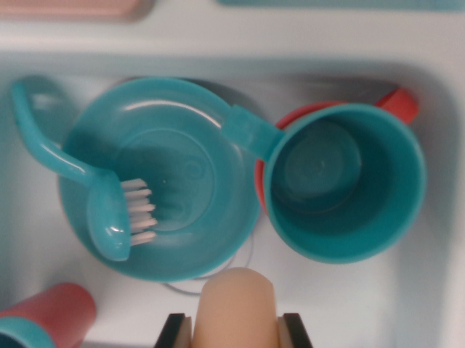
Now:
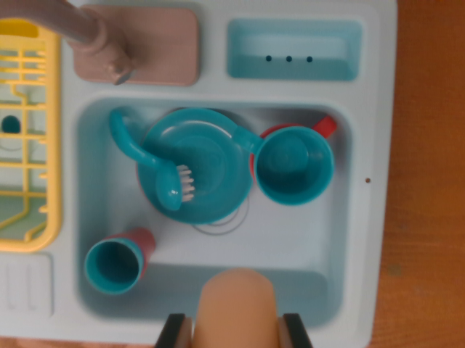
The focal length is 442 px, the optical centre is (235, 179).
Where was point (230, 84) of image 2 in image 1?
[217, 18]
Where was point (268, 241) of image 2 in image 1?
[287, 305]
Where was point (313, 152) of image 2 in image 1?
[374, 156]
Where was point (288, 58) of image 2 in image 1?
out of view
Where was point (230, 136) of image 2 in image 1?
[221, 127]
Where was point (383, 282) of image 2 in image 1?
out of view
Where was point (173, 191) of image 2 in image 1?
[114, 228]
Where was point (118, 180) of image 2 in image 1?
[31, 204]
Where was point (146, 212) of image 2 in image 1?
[79, 258]
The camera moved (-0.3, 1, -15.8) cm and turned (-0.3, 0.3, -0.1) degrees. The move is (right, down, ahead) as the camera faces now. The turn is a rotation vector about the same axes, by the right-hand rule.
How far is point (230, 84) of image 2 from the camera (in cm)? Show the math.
In image 1: (217, 18)
Lens distortion: small
Without the rotation = (217, 18) rotated by (0.3, -0.3, 0.1) degrees = (215, 15)
Parallax in y = 15 - 84 = -69 px
Pixels from centre = 15 - 179 = -164 px
Depth = (focal length · move down - pixels from centre · move ahead) / parallax = (442 · 1 - (-164) · (-15.8)) / (-69) = (442 - 2591.2) / (-69) = -2149.2 / (-69) = 31.1 cm
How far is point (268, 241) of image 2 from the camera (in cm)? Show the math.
In image 1: (287, 305)
Lens distortion: small
Without the rotation = (287, 305) rotated by (0.3, -0.3, 0.1) degrees = (284, 303)
Parallax in y = 303 - 241 = 62 px
Pixels from centre = 303 - 179 = 124 px
Depth = (focal length · move down - pixels from centre · move ahead) / parallax = (442 · 1 - 124 · (-15.8)) / 62 = (442 - (-1959.2)) / 62 = 2401.2 / 62 = 38.7 cm
